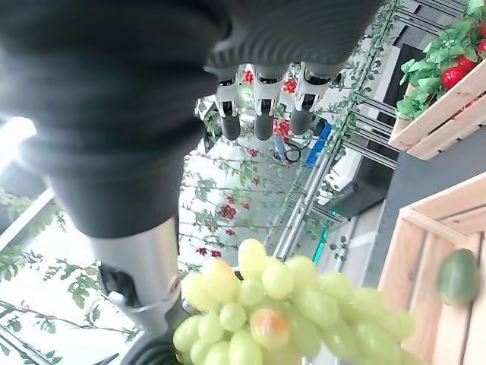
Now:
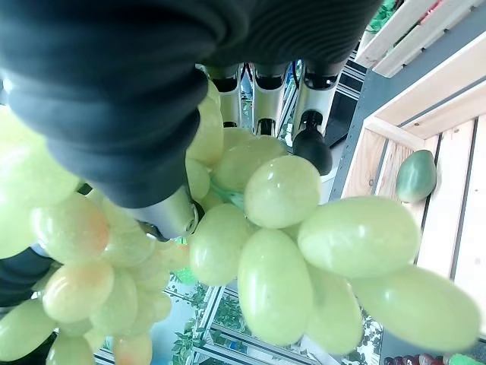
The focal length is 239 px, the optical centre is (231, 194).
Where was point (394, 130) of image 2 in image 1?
[433, 224]
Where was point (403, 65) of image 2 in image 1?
[439, 151]
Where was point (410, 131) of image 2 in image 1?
[450, 226]
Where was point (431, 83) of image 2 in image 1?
[469, 190]
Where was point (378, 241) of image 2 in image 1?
out of view
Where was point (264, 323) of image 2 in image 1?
out of view
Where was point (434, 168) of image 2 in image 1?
[477, 271]
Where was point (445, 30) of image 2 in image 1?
[480, 125]
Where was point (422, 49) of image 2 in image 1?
[458, 139]
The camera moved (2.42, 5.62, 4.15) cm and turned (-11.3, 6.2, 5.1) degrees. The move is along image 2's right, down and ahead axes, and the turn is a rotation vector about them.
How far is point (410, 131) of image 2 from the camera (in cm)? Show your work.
Same point in image 1: (450, 226)
Lens distortion: small
With the camera's turn undone = (450, 226) rotated by (11.3, -6.2, -5.1) degrees = (407, 161)
Shift in y = 161 − 131 = 30 px
Pixels from centre = 161 − 194 = -33 px
Depth = (focal length × move down − pixels from centre × move ahead) / shift = (239 × 5.62 − (-33) × 4.15) / 30 = (1343.18 − (-136.95)) / 30 = 1480.13 / 30 = 49.3 cm
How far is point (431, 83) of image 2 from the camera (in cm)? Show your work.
Same point in image 1: (469, 190)
Lens distortion: small
With the camera's turn undone = (469, 190) rotated by (11.3, -6.2, -5.1) degrees = (425, 126)
Shift in y = 126 − 83 = 43 px
Pixels from centre = 126 − 194 = -68 px
Depth = (focal length × move down − pixels from centre × move ahead) / shift = (239 × 5.62 − (-68) × 4.15) / 43 = (1343.18 − (-282.2)) / 43 = 1625.38 / 43 = 37.8 cm
